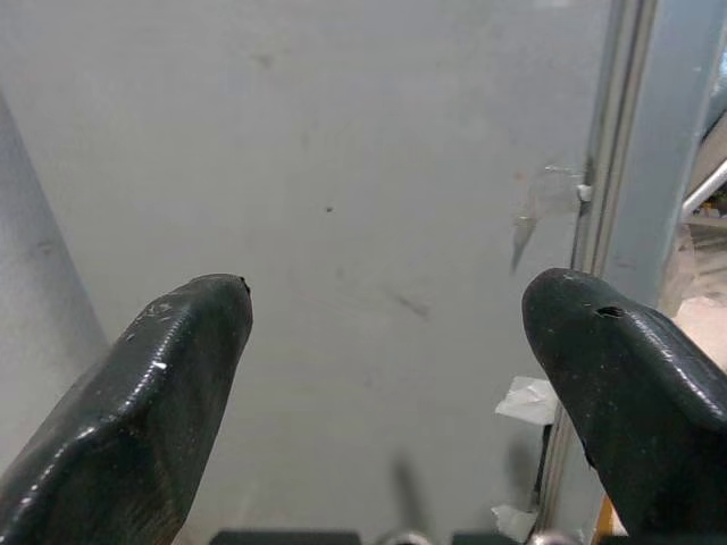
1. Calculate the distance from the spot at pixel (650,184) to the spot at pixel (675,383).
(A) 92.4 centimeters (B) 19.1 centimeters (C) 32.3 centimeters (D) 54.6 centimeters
(B) 19.1 centimeters
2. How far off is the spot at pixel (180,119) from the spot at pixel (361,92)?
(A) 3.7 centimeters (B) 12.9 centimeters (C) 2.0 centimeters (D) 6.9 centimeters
(B) 12.9 centimeters
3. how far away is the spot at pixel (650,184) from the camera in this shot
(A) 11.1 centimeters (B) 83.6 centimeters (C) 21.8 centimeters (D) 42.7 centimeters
(C) 21.8 centimeters
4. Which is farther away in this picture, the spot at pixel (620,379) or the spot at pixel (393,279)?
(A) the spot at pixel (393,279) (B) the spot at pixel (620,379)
(A) the spot at pixel (393,279)
